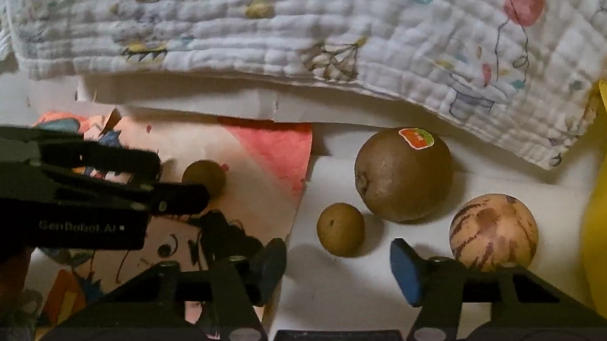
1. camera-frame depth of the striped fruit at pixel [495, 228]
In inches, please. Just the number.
5.6
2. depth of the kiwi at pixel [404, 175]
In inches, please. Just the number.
6.7
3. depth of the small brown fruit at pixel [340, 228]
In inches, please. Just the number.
6.5
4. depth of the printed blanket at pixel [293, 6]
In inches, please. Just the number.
5.9
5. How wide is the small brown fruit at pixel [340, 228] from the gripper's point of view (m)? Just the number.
0.027
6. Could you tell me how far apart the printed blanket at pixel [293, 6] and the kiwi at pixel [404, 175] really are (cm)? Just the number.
10.9
